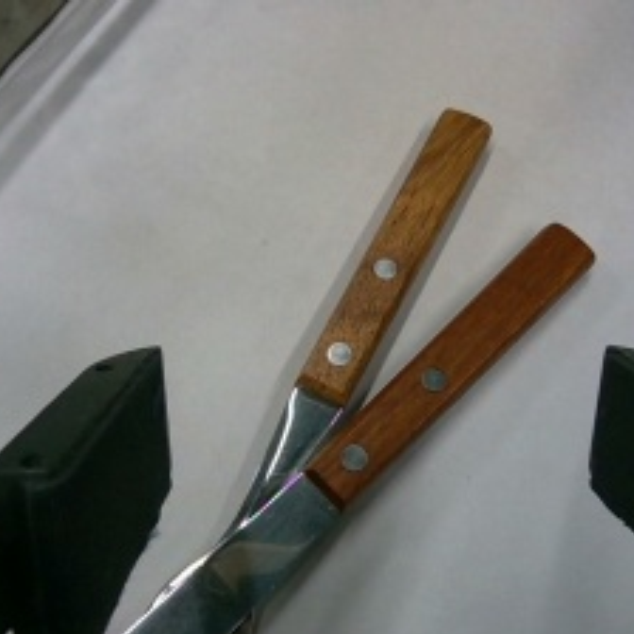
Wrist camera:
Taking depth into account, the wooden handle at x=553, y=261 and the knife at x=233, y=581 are 11 cm apart.
